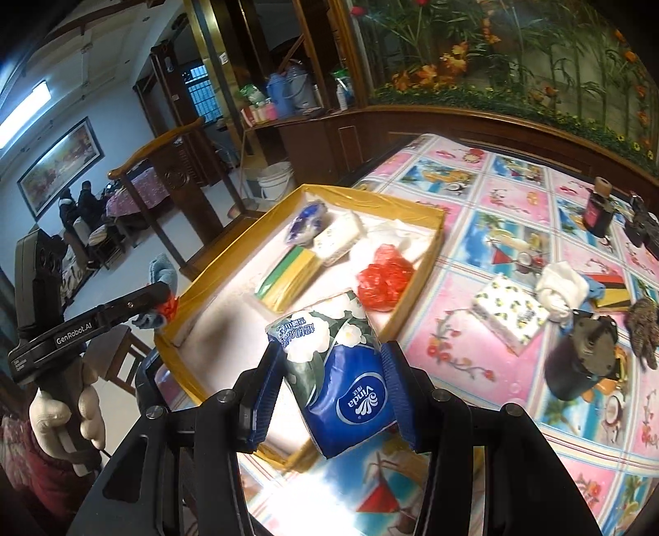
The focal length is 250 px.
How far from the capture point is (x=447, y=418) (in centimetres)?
6.3

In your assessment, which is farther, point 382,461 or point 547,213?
point 547,213

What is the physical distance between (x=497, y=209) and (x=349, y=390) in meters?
0.369

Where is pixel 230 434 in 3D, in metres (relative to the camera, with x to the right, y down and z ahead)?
(-0.031, 0.045, 0.060)

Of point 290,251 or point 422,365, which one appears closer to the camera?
point 422,365

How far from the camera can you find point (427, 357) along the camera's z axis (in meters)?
0.210

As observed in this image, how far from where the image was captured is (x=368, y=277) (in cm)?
23.5

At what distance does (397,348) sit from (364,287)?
12.8cm

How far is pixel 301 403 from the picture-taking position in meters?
0.103

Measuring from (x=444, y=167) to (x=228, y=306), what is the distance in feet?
1.533

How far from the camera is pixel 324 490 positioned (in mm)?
148

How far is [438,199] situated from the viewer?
369mm

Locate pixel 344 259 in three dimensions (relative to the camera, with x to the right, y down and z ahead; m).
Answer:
(0.012, -0.028, 0.309)

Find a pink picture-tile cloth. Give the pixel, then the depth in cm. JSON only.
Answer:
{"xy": [515, 198], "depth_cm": 33.6}

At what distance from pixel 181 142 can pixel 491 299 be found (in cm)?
395.1

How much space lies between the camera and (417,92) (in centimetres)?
98.5

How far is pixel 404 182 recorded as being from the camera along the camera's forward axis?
0.414 m

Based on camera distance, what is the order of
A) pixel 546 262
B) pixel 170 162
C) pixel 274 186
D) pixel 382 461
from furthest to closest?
pixel 274 186
pixel 170 162
pixel 546 262
pixel 382 461
